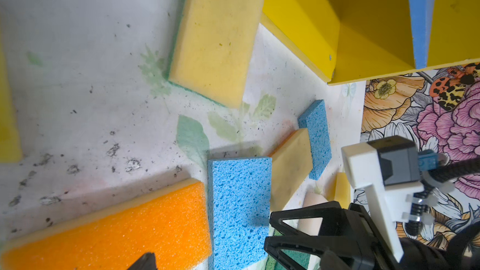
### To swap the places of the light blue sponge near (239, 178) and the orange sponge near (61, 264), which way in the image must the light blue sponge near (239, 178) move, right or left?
Left

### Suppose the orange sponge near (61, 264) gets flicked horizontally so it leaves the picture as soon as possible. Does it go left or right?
Left

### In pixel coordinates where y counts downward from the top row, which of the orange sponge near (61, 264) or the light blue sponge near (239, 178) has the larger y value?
The orange sponge

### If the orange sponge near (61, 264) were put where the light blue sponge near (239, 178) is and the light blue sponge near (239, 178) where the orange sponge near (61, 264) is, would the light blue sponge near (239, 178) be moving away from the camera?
No

